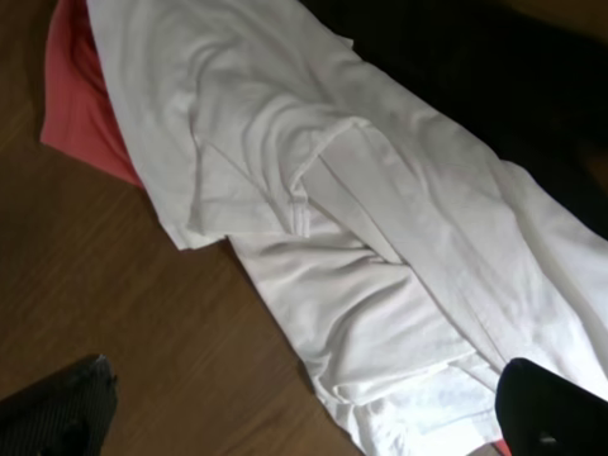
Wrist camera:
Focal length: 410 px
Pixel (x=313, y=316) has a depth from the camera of 289 mm.
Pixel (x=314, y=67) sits 299 mm from the camera.
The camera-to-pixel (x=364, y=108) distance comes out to 296 mm.
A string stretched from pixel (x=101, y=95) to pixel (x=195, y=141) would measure 76 mm.
